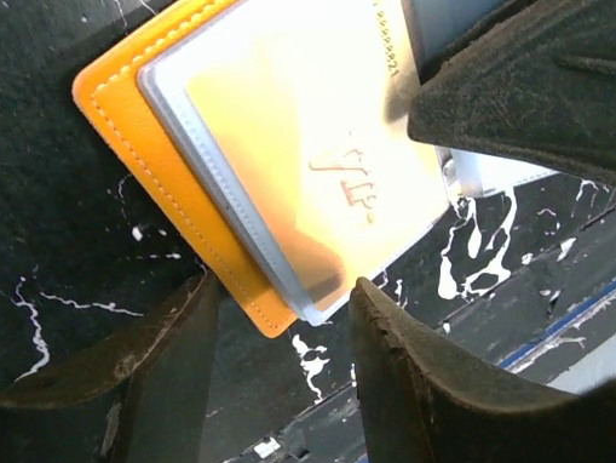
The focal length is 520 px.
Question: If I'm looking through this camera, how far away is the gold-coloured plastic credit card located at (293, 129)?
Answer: Close to 4.7 inches.

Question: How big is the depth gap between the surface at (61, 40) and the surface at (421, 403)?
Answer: Something like 1.2 inches.

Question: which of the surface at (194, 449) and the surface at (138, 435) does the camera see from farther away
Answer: The surface at (194, 449) is deeper.

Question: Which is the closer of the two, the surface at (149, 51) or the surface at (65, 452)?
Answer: The closer one is the surface at (65, 452).

